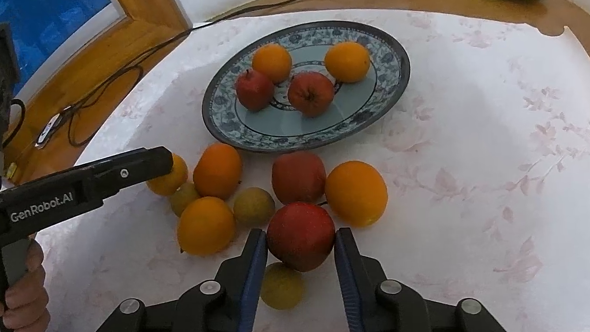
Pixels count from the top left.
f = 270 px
<question>Tell me the move, in the camera's own directions (left/right, up/down, forward/back), that brings the red apple at column 300, row 234 to where the blue patterned plate at column 394, row 91 is.
[a] 6.5 cm left, 8.0 cm up, 6.8 cm forward
[b] 6.5 cm right, 8.0 cm up, 6.8 cm forward
[c] 6.5 cm right, 8.0 cm down, 6.8 cm forward
[d] 6.5 cm left, 8.0 cm down, 6.8 cm forward</question>
<answer>b</answer>
<question>If the robot picked up the small greenish-yellow fruit at column 282, row 286, would it need to carry it left or right to reach the blue patterned plate at column 394, row 91?
[a] right
[b] left</question>
<answer>a</answer>
<question>Depth check: is the small greenish-yellow fruit at column 282, row 286 closer to or farther from the camera than the blue patterned plate at column 394, row 91 is? Pick closer or farther.
[a] closer
[b] farther</question>
<answer>a</answer>
<question>Does the red apple have a width smaller than 5 cm?
[a] No
[b] Yes</question>
<answer>b</answer>
